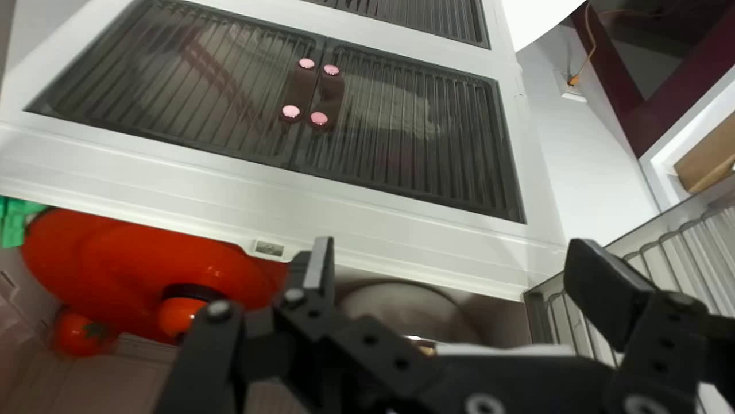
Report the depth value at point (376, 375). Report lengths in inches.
It's 3.2 inches away.
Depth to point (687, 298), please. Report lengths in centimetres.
11.5 centimetres.
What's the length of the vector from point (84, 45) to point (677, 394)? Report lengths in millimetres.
Somewhere around 444 millimetres.
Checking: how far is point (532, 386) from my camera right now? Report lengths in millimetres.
Maybe 87 millimetres.
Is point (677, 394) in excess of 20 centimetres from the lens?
no
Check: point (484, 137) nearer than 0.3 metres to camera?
no
